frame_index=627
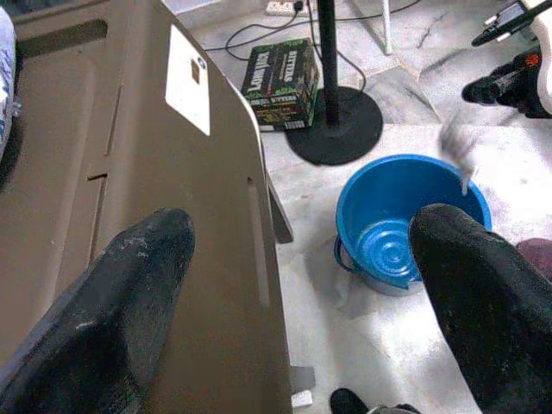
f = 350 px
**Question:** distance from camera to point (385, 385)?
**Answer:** About 73.0 cm.

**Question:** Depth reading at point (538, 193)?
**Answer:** I'd estimate 84.6 cm.

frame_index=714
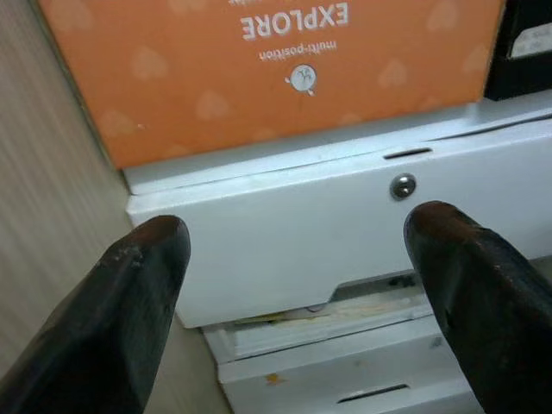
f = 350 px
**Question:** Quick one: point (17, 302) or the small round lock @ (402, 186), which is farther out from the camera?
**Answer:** The small round lock @ (402, 186) is further away.

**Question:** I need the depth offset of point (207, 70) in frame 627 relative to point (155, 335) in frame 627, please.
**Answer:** by 25.9 cm

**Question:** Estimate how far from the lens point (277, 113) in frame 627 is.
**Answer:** It's about 97.9 cm away.

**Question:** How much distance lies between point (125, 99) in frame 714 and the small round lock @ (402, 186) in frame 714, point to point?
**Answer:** approx 20.1 cm

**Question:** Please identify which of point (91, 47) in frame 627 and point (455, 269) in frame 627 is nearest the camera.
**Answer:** Point (455, 269) in frame 627 is in front.

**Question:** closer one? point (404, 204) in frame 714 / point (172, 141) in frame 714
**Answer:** Point (172, 141) in frame 714 is the nearer one.

